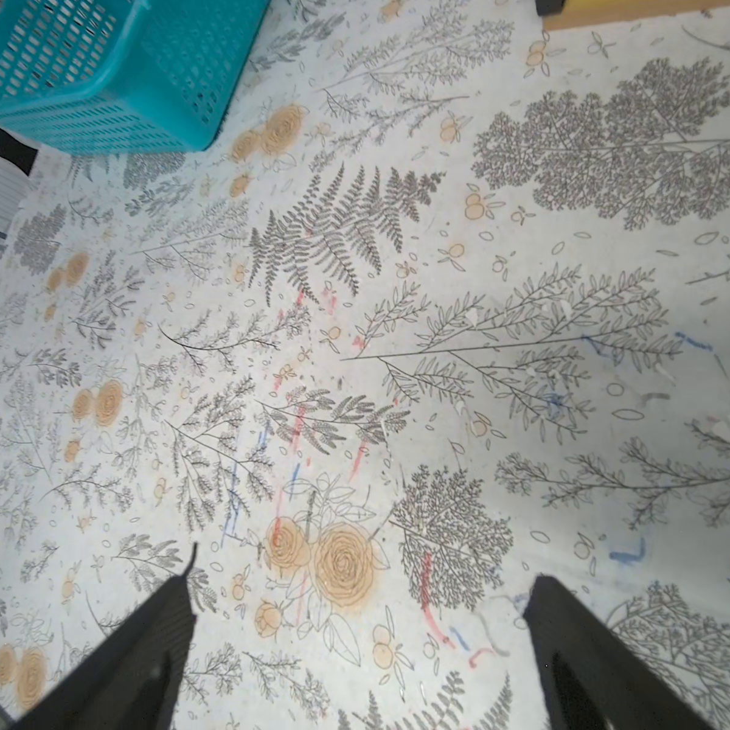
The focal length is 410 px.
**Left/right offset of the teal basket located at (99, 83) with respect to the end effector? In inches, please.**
Left by 7.2 in.

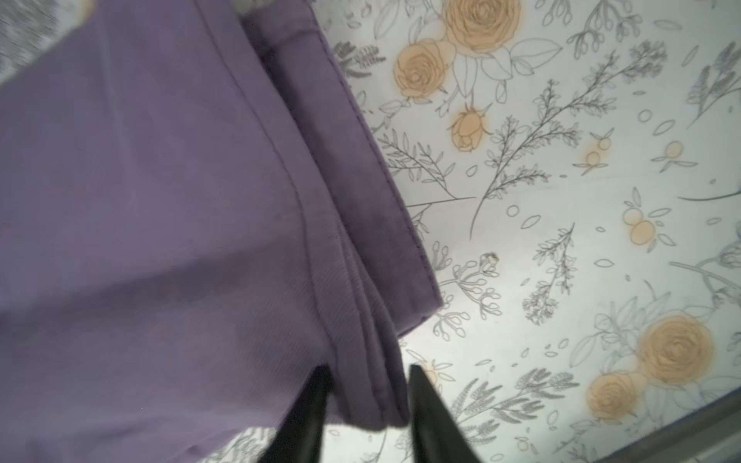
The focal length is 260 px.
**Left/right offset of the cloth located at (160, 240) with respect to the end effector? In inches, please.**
Left by 3.6 in.

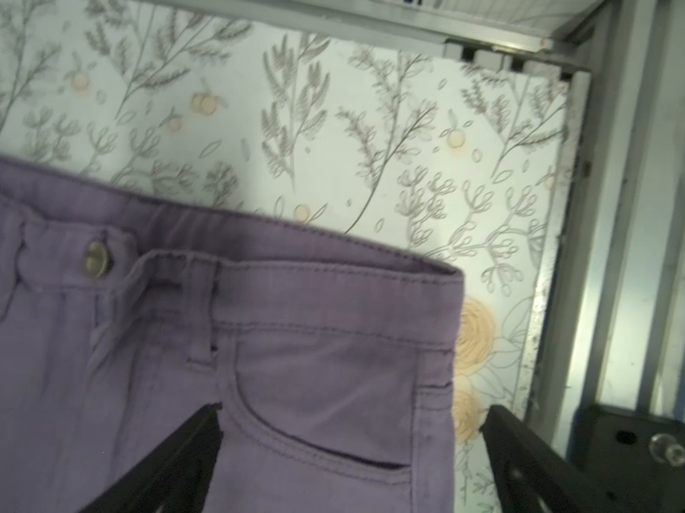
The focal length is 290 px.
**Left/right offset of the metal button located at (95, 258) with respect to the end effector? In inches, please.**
Left by 5.1 in.

